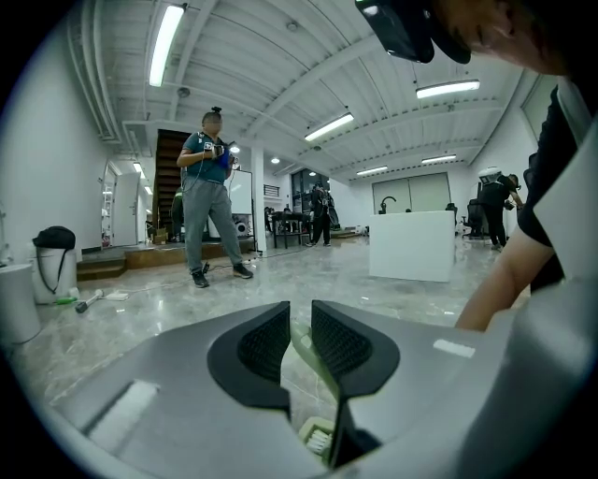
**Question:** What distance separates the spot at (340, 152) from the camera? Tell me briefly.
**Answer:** 400 cm from the camera.

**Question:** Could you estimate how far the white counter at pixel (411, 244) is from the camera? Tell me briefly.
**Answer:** Approximately 99 cm.

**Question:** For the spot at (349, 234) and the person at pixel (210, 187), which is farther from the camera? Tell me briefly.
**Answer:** Looks like the spot at (349, 234).

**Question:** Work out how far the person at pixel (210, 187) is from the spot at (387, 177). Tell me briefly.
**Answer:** I get 627 cm.

